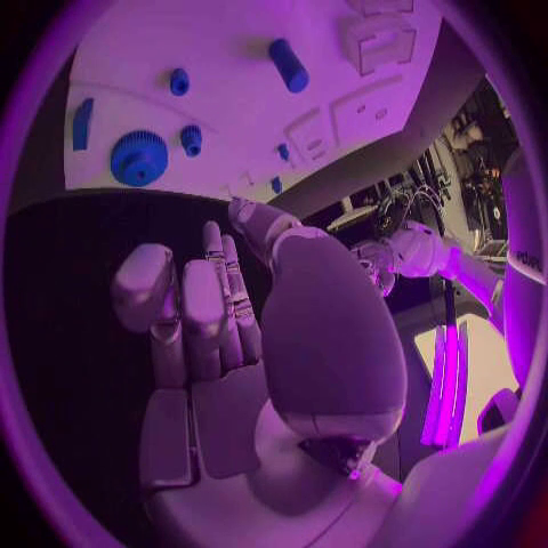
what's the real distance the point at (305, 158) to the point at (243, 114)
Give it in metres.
0.146 m.

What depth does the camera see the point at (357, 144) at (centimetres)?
23.0 cm.

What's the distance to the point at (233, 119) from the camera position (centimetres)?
12.4 cm.

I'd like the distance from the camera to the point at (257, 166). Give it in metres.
0.224 m.

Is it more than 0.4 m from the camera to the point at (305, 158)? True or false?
False.

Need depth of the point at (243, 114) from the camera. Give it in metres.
0.123 m.

